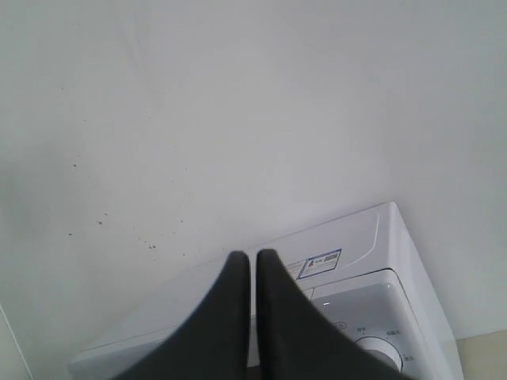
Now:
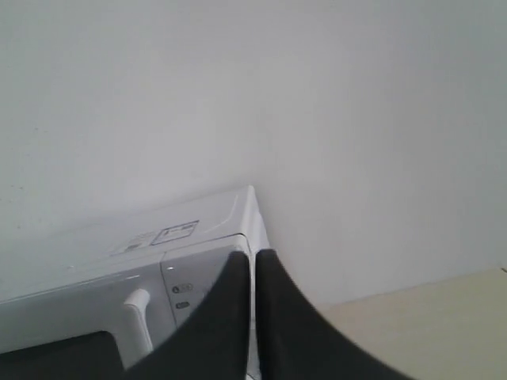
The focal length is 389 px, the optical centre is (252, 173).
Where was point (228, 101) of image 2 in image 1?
[356, 119]
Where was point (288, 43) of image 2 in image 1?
[416, 46]
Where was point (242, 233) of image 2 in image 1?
[390, 267]
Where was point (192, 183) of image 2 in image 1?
[329, 204]
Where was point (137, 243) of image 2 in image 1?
hidden
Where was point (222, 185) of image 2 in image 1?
[360, 204]
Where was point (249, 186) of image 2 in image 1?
[391, 203]
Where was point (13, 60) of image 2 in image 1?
[163, 115]
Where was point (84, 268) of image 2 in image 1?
hidden
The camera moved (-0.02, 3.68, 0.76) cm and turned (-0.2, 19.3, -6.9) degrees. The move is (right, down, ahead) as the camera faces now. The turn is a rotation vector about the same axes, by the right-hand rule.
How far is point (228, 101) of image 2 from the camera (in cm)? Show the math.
Same point in image 1: (356, 119)
Lens distortion: small
With the camera's turn undone = (356, 119) rotated by (0.2, -19.3, 6.9) degrees = (228, 124)
Parallax in y = 124 - 101 = 23 px
Pixels from centre = 124 - 173 = -49 px
Depth = (focal length * move down - pixels from centre * move ahead) / parallax = (389 * 3.68 - (-49) * 0.76) / 23 = (1431.52 - (-37.24)) / 23 = 1468.76 / 23 = 63.9 cm
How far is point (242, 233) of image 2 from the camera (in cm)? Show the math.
Same point in image 1: (390, 267)
Lens distortion: small
With the camera's turn undone = (390, 267) rotated by (0.2, -19.3, 6.9) degrees = (242, 268)
Parallax in y = 268 - 233 = 35 px
Pixels from centre = 268 - 173 = 95 px
Depth = (focal length * move down - pixels from centre * move ahead) / parallax = (389 * 3.68 - 95 * 0.76) / 35 = (1431.52 - 72.2) / 35 = 1359.32 / 35 = 38.8 cm
